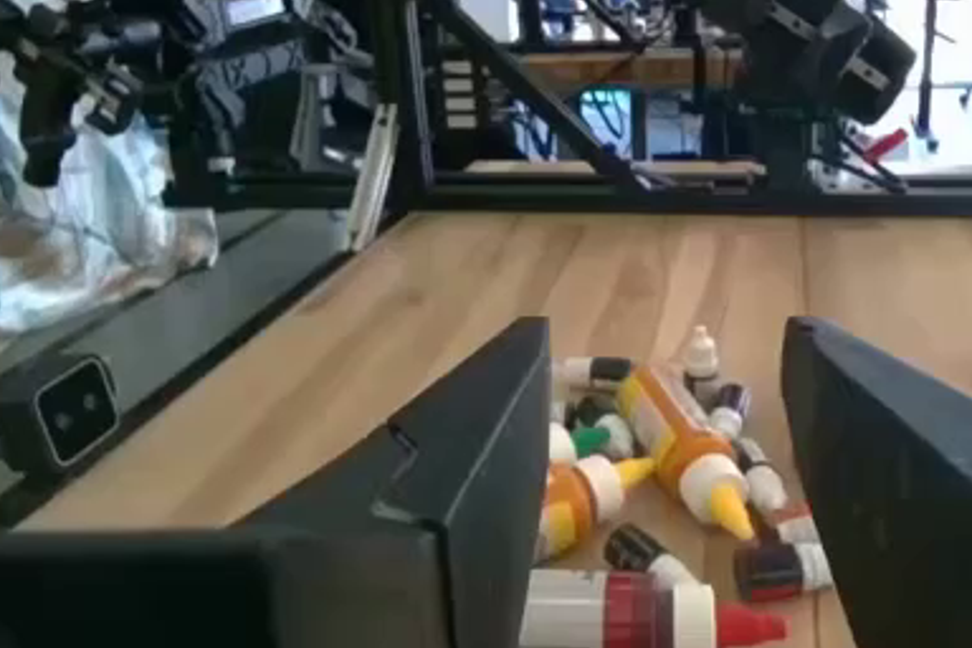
Query: Would a gripper entering from the left border of the photo reach the white cap located at (692, 596) sooner than one entering from the right border?
Result: no
Query: Suppose the image is mirrored so that its left and right trade places. Is the white cap located at (692, 596) then on the right or left side?
Result: left
